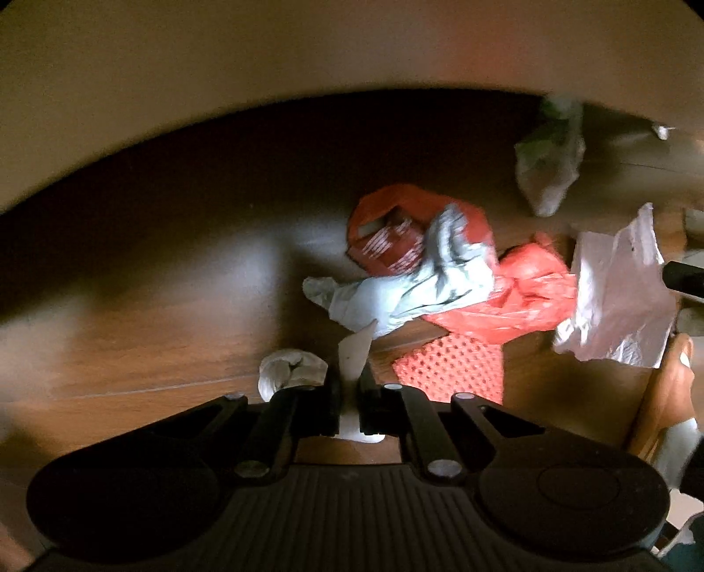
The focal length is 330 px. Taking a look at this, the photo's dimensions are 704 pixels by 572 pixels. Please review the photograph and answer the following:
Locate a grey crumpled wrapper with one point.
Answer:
[414, 286]

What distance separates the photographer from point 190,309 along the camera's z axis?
248 millimetres

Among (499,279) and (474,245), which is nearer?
(474,245)

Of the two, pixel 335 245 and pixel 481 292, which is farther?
pixel 335 245

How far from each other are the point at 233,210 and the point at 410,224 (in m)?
0.14

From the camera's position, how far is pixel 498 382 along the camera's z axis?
0.925 feet

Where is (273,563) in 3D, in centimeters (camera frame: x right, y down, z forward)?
(-1.2, 4.1, 3.7)

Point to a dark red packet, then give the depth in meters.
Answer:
(386, 246), 0.242 meters

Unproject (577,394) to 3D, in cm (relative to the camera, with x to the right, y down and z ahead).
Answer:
(27.8, 12.3, 32.0)

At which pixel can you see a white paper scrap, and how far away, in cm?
[353, 355], 11.9 cm

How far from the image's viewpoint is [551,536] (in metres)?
0.04

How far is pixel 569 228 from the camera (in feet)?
0.93

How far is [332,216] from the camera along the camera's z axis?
0.25m

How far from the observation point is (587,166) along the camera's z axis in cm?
27.8

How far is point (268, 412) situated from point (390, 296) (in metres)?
0.16

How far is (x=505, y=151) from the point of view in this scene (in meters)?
0.26

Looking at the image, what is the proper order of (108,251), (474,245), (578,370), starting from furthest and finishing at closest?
(578,370)
(108,251)
(474,245)

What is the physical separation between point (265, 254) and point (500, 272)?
0.20 metres

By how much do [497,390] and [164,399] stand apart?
0.31 m

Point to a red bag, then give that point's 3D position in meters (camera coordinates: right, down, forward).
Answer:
[524,295], at (0.149, 0.002, 0.256)

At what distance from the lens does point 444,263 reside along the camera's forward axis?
193 mm
